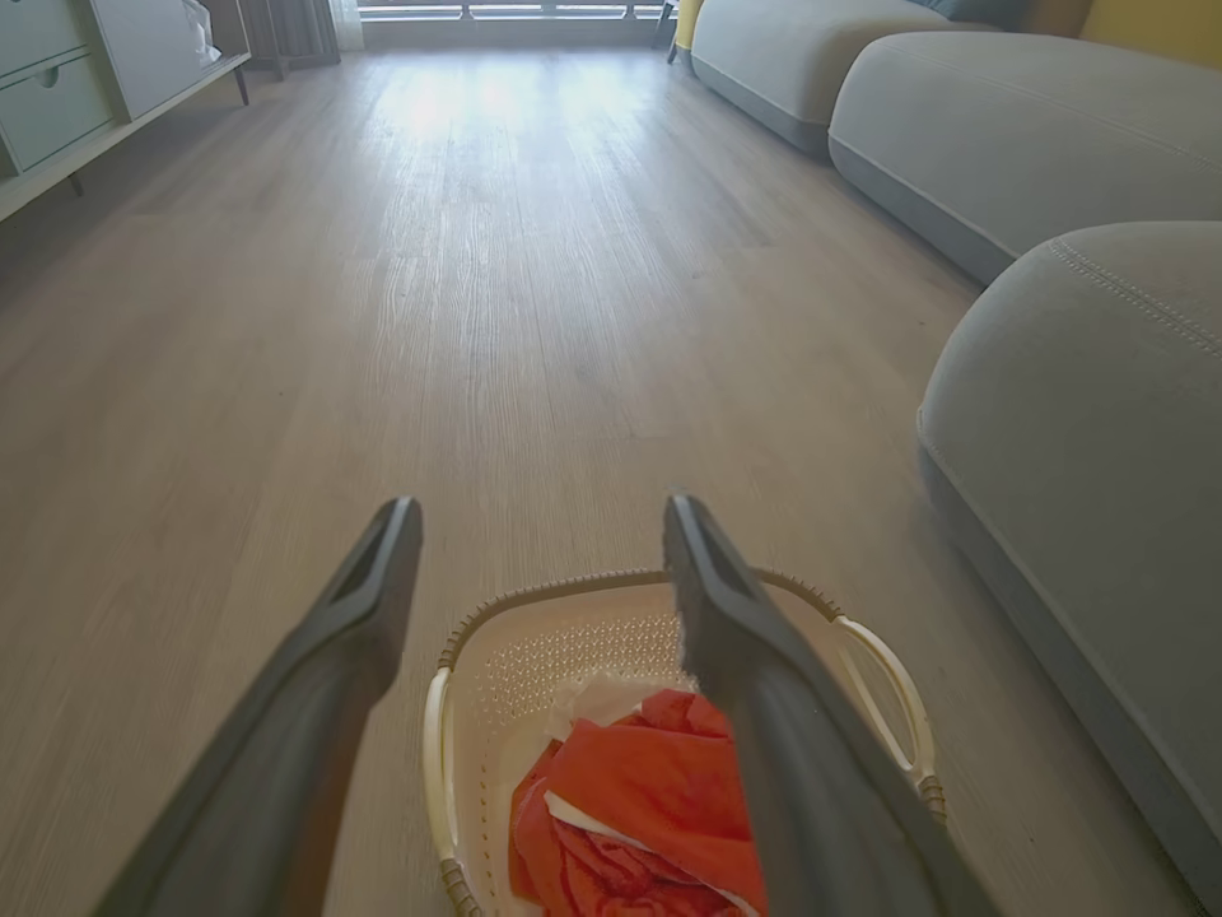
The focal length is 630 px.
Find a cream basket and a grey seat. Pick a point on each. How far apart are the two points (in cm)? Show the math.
Cream basket: at (527, 662), depth ~ 49.4 cm
Grey seat: at (1175, 447), depth ~ 39.9 cm
Difference in the image plane ~ 46.6 cm
Depth difference = 49.4 - 39.9 = 9.5 cm
Straight-line distance = sqrt(difference in the image plane**2 + depth difference**2) = sqrt(46.6**2 + 9.5**2) = 47.6 cm
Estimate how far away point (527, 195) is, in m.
1.536
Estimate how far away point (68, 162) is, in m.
1.208
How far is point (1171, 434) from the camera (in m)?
0.402
